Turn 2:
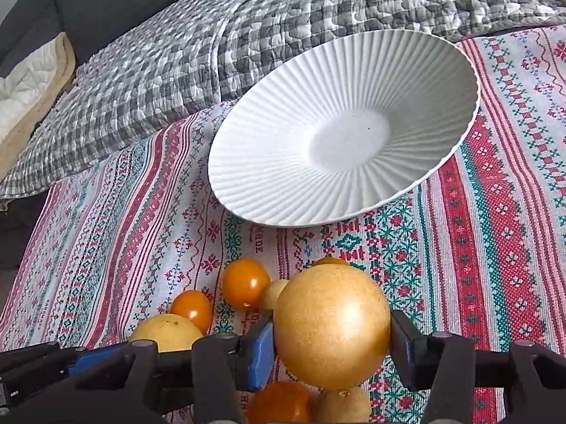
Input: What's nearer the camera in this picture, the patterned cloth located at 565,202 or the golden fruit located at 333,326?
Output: golden fruit
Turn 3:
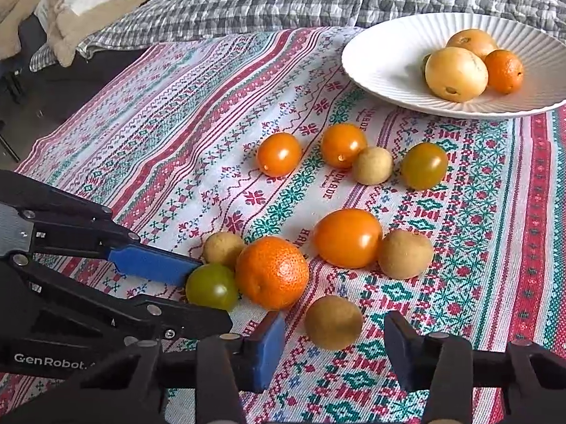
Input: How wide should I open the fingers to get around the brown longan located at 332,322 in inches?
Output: 1.1
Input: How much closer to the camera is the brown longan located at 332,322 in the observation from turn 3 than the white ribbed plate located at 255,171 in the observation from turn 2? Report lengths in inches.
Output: 4.5
